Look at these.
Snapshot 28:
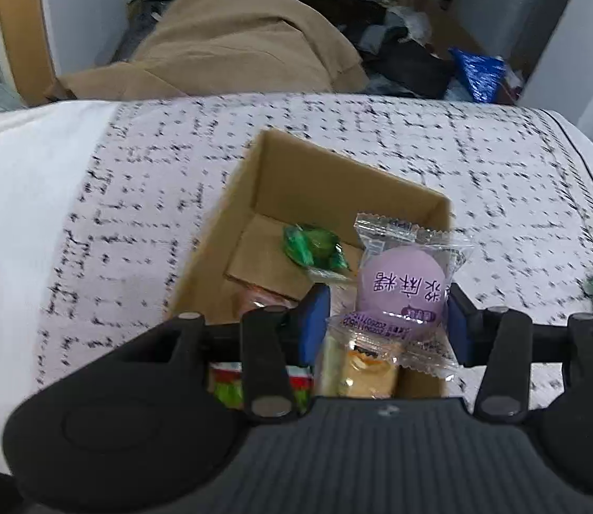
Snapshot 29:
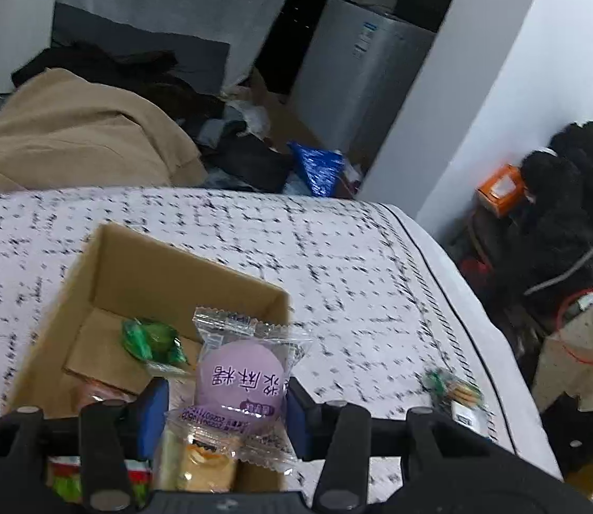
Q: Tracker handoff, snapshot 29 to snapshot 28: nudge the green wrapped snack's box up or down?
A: up
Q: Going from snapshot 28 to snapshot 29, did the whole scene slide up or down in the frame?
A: down
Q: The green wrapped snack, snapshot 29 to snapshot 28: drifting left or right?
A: right
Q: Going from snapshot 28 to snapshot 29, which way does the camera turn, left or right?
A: right
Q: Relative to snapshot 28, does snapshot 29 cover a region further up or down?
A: up
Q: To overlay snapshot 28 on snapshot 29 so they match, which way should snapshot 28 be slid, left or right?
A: left
